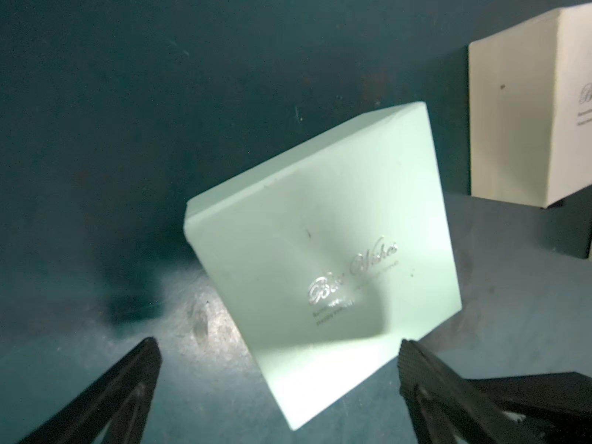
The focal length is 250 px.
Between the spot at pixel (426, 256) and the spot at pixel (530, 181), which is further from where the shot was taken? The spot at pixel (530, 181)
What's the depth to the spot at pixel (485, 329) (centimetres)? 19.4 centimeters
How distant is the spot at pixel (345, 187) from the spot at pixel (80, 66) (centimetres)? 9.7 centimeters
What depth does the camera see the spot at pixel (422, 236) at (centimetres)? 10.1 centimeters
